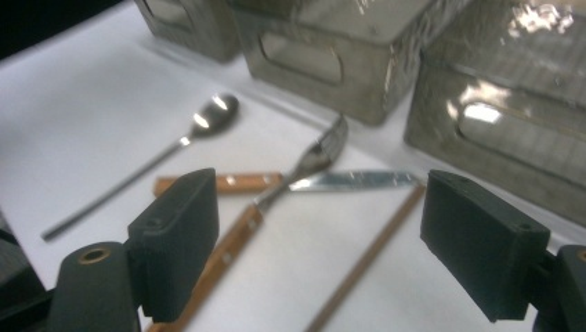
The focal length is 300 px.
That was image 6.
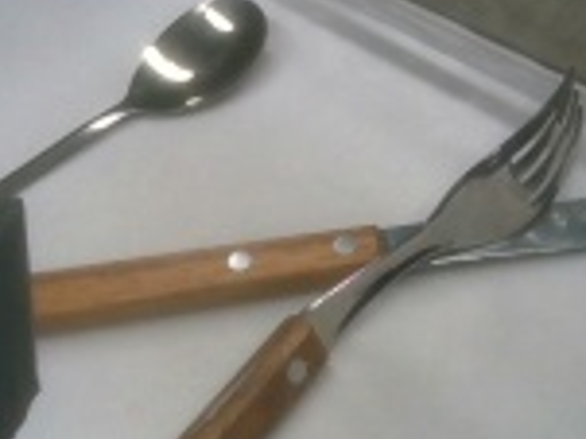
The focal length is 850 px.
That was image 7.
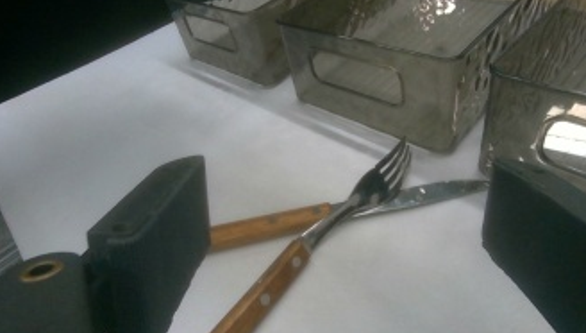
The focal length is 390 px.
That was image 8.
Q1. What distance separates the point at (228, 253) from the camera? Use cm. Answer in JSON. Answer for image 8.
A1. {"value_cm": 24.6}

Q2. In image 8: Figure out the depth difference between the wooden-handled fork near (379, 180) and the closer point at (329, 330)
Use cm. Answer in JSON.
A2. {"value_cm": 4.0}

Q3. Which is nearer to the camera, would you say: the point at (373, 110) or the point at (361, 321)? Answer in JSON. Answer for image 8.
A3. {"value": "point at (361, 321)"}

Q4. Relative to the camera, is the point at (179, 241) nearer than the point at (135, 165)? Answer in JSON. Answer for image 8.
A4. {"value": true}

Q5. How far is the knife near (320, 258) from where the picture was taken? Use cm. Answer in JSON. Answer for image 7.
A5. {"value_cm": 21.6}

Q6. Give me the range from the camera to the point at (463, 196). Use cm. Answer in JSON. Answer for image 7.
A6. {"value_cm": 21.2}

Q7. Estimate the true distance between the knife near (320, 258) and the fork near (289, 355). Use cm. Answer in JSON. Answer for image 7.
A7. {"value_cm": 3.0}

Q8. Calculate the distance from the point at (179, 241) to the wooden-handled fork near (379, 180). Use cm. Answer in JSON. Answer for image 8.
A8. {"value_cm": 17.4}

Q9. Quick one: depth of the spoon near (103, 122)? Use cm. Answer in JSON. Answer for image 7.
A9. {"value_cm": 26.6}

